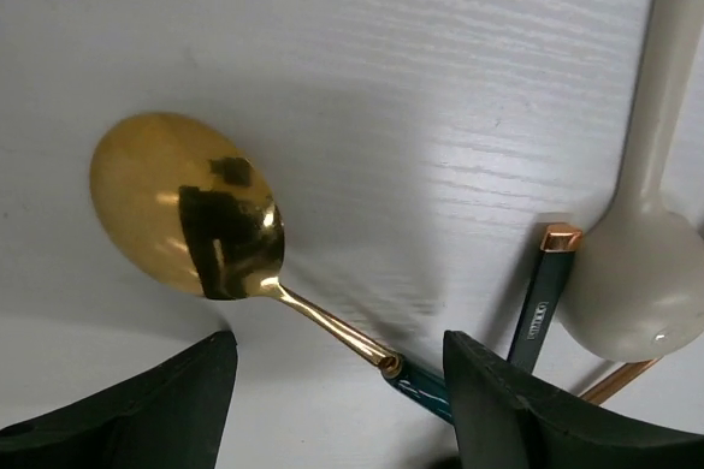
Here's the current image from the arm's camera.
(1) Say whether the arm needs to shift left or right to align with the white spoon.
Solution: Right
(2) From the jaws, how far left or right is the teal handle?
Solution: Right 1.1 in
